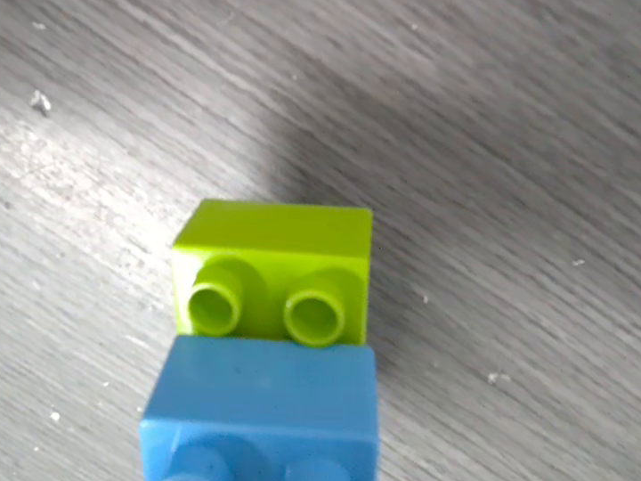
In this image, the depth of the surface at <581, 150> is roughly 117 millimeters.
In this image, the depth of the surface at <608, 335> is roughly 132 millimeters.
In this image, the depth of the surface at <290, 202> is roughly 130 millimeters.
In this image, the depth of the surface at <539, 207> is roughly 123 millimeters.
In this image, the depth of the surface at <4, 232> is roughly 143 millimeters.
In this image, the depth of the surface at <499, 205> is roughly 124 millimeters.
